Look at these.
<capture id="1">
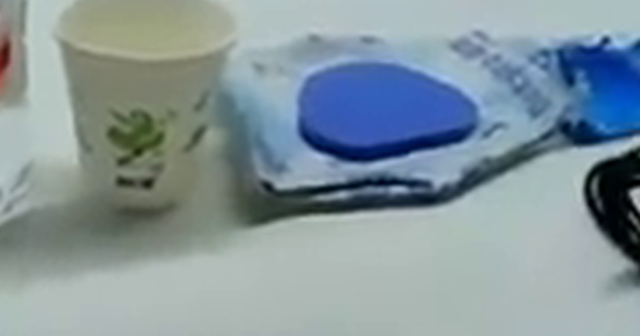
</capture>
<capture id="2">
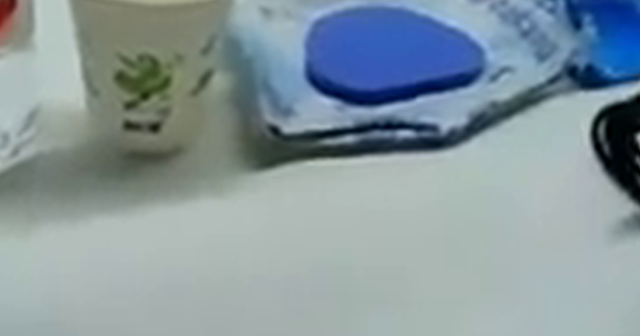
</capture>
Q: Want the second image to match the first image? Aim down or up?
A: up
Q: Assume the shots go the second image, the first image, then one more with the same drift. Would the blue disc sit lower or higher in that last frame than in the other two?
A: lower
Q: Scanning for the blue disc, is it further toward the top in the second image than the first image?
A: yes
